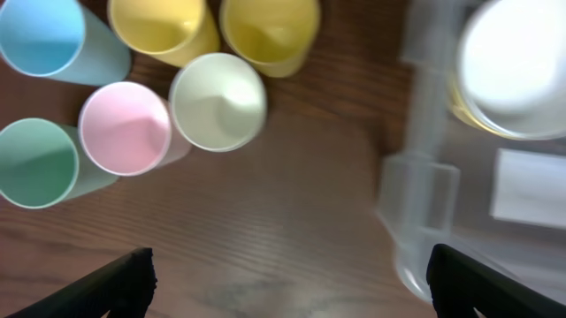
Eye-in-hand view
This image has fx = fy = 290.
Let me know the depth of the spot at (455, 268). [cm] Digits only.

8.0

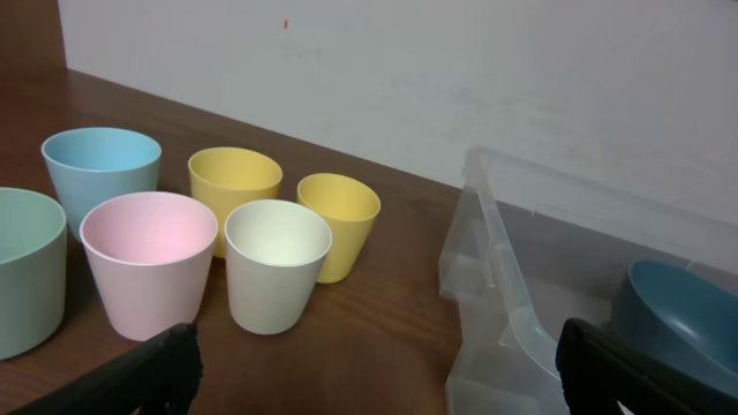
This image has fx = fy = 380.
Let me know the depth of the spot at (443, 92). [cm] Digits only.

56.5

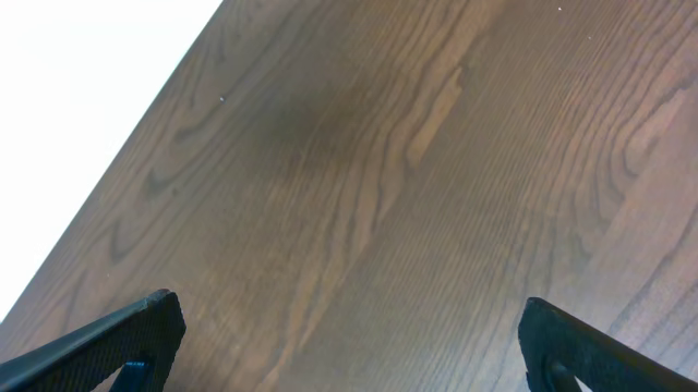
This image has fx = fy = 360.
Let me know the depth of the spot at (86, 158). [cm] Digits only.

44.2

